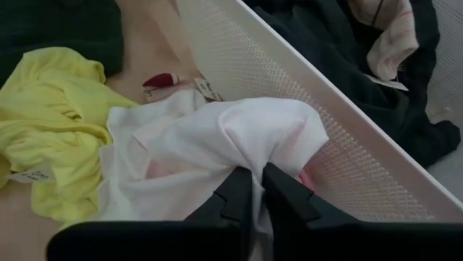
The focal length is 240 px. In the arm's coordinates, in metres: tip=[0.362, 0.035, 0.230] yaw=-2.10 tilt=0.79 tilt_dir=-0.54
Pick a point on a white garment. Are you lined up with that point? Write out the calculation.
White garment: at (271, 148)
Where the gripper would land if it went straight down: (255, 171)
Gap right in the image ≈ 0.007 m
Gap up in the image ≈ 0.009 m
Image right, in the arm's axes = (cos(yaw), sin(yaw)) = (cos(-2.10), sin(-2.10)) = (-0.505, -0.863)
Image up, in the arm's axes = (-sin(yaw), cos(yaw)) = (0.863, -0.505)
Move = gap right * image right + gap up * image up = 0.007 * (-0.505, -0.863) + 0.009 * (0.863, -0.505) = (0.004, -0.011) m
Target = tip + move = (0.362, 0.035) + (0.004, -0.011) = (0.366, 0.024) m
Distance to move = sqrt(0.004^2 + (-0.011)^2) = 0.012 m
Lined up (within 0.02 m)? 0.012 < 0.02, so yes
